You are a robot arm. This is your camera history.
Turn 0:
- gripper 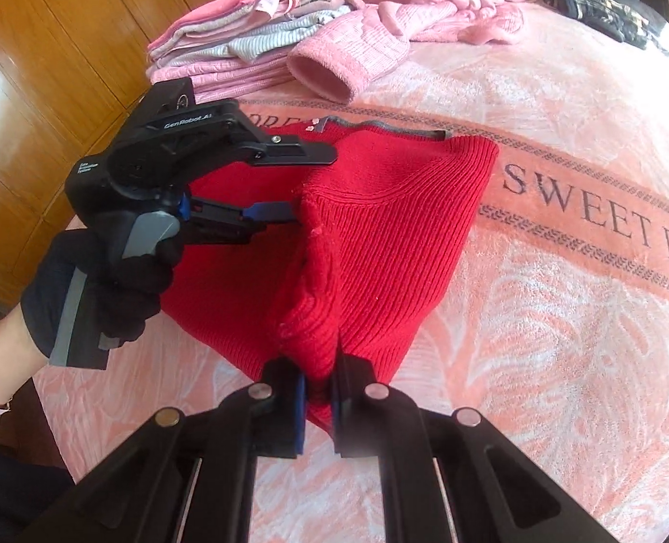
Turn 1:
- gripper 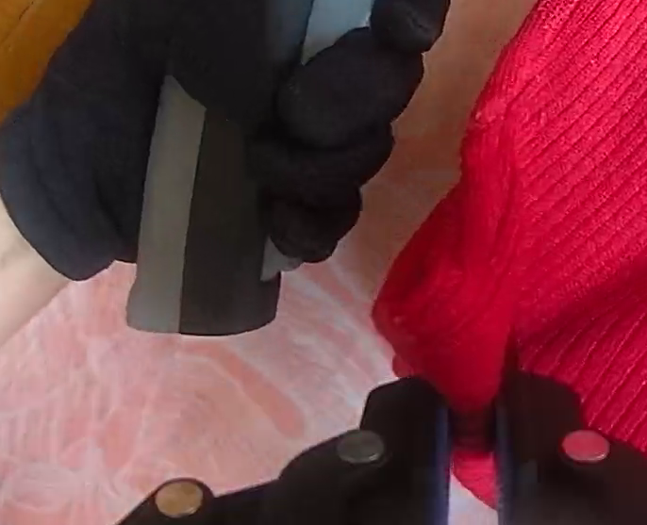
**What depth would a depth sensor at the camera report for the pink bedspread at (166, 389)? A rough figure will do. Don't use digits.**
Ten inches.

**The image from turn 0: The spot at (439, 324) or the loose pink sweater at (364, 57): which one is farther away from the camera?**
The loose pink sweater at (364, 57).

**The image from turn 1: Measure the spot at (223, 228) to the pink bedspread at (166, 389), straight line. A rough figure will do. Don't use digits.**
Six inches.

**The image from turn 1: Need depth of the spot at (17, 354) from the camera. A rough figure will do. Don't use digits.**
Fourteen inches.

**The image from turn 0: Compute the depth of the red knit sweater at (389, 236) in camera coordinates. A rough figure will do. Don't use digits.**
Eight inches.

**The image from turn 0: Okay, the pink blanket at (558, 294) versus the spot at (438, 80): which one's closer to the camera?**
The pink blanket at (558, 294).

